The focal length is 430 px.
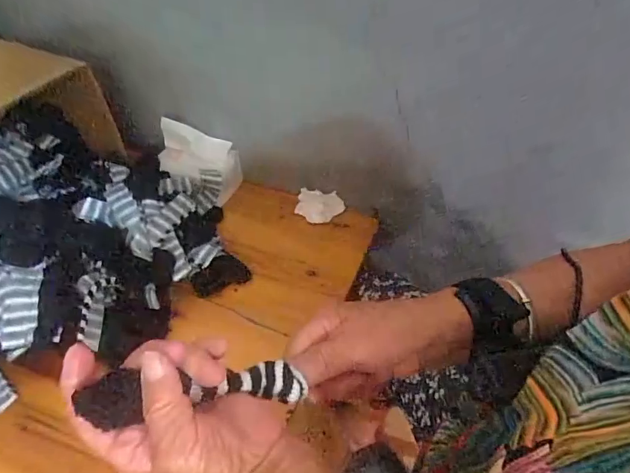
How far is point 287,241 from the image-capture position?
2.324 feet

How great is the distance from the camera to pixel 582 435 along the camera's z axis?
23.7 centimetres

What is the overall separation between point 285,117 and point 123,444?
51.6cm

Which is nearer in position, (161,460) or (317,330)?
(161,460)

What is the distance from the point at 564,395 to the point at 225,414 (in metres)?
0.209

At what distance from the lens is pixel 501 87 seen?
0.530 metres

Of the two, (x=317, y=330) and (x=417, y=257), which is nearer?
(x=317, y=330)

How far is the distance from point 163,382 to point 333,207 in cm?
51.7

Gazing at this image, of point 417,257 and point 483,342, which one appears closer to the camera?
point 483,342

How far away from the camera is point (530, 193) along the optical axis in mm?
613

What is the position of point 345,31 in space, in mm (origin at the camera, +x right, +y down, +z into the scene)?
(33, -222, 468)

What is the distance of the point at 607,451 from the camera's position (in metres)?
0.214

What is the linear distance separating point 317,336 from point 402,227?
42.8cm

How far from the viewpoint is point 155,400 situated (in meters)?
0.233

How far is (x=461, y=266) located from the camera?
702 millimetres

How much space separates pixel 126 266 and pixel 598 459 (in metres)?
0.547

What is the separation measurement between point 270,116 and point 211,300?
0.289 m

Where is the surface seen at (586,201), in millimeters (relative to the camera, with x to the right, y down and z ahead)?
(371, -47, 592)

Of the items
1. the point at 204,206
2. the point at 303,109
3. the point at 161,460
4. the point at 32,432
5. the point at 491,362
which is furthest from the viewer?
the point at 204,206

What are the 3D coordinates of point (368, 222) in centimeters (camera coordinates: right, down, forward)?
(9.0, -2.4, 72.8)

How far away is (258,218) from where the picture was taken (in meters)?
0.739

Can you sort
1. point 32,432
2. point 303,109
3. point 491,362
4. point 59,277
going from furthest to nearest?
point 303,109 → point 59,277 → point 32,432 → point 491,362

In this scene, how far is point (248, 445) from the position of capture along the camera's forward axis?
0.244 m
